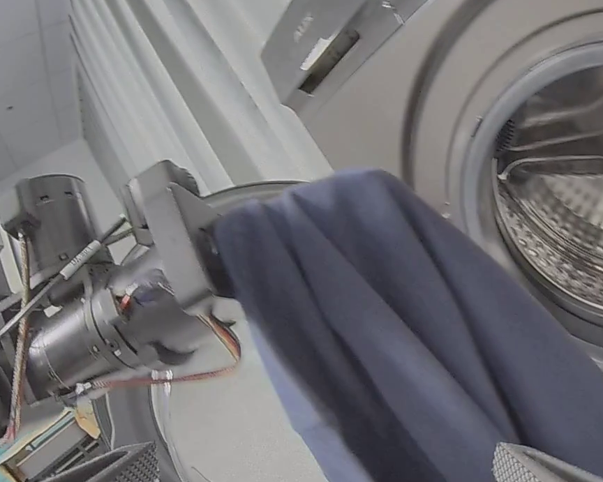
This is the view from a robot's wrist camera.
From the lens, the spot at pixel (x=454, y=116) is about 13 inches away.
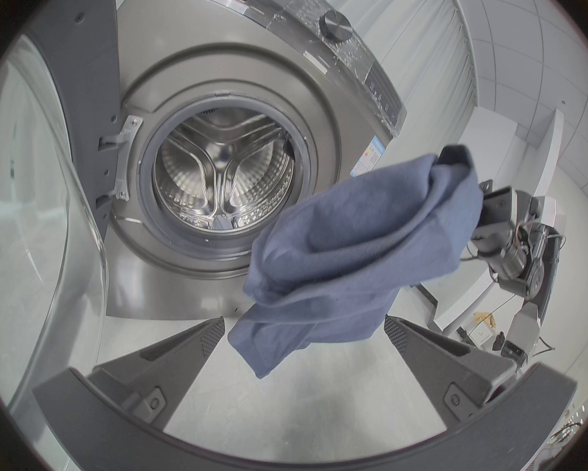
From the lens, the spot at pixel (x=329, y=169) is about 14 inches away.
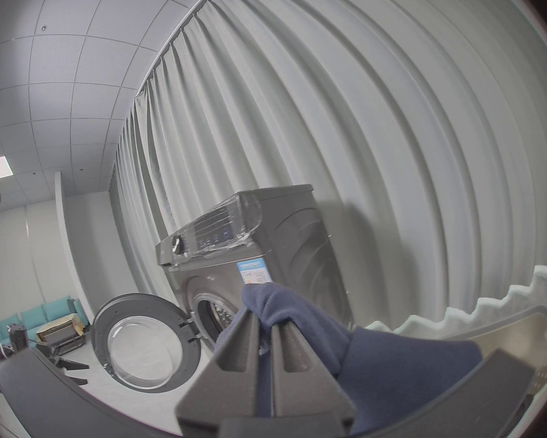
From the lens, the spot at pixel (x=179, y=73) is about 42 inches away.
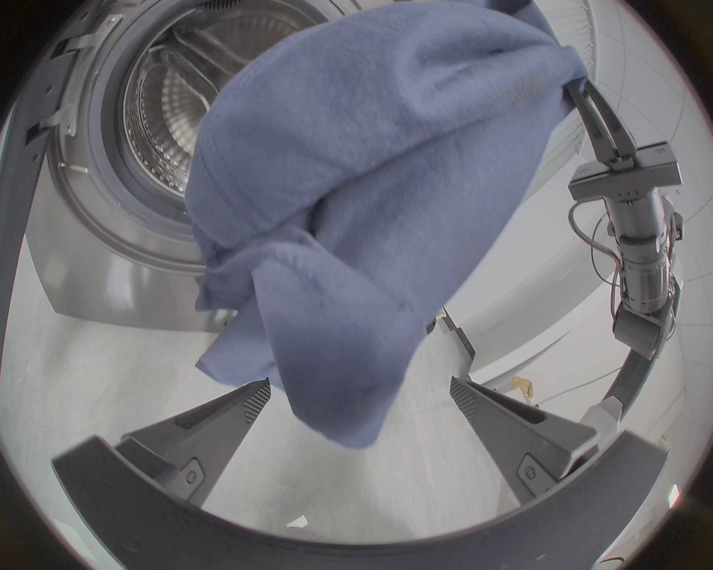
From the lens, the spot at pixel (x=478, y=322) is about 84 inches away.
